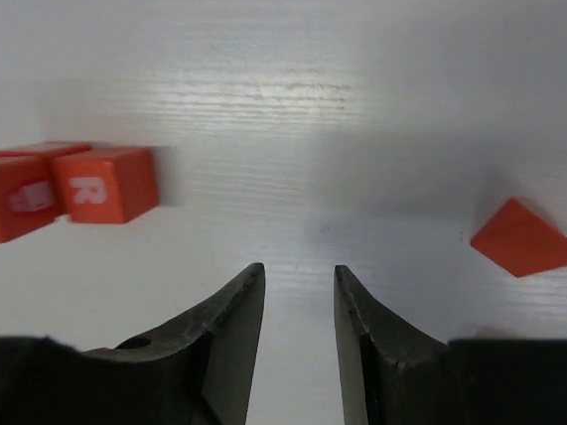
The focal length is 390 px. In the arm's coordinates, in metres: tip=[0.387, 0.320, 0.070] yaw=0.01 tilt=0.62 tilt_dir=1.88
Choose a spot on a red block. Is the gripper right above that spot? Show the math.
Red block: pixel (516, 237)
Spot straight below the gripper: (319, 240)
Error right in the picture ≈ 0.084 m
Error up in the picture ≈ 0.010 m
Picture right, in the arm's axes = (cos(yaw), sin(yaw)) = (cos(0.01), sin(0.01)) = (1.000, 0.010)
Picture up, in the arm's axes = (-sin(yaw), cos(yaw)) = (-0.010, 1.000)
Move = error right × picture right + error up × picture up = 0.084 × (1.000, 0.010) + 0.010 × (-0.010, 1.000) = (0.084, 0.011) m
Goal = tip + move = (0.387, 0.320) + (0.084, 0.011) = (0.471, 0.331) m
Length of the move = √(0.084² + 0.011²) = 0.085 m
Lined up (within 0.02 m)? 0.085 ≥ 0.02, so no
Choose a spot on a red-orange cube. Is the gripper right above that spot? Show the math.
Red-orange cube: pixel (108, 187)
Spot straight below the gripper: (319, 240)
Error right in the picture ≈ -0.085 m
Error up in the picture ≈ 0.029 m
Picture right, in the arm's axes = (cos(yaw), sin(yaw)) = (cos(0.01), sin(0.01)) = (1.000, 0.010)
Picture up, in the arm's axes = (-sin(yaw), cos(yaw)) = (-0.010, 1.000)
Move = error right × picture right + error up × picture up = -0.085 × (1.000, 0.010) + 0.029 × (-0.010, 1.000) = (-0.085, 0.028) m
Goal = tip + move = (0.387, 0.320) + (-0.085, 0.028) = (0.302, 0.348) m
Length of the move = √((-0.085)² + 0.028²) = 0.089 m
Lined up (within 0.02 m)? 0.089 ≥ 0.02, so no
